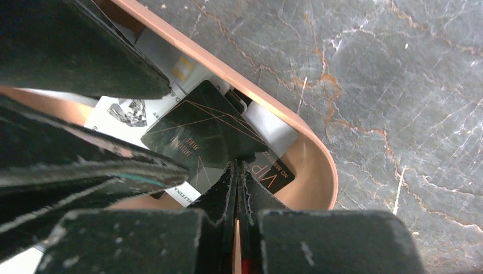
Fingertips: closer than 2 inches to the black VIP card at 203,135? Return JSON.
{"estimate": true}
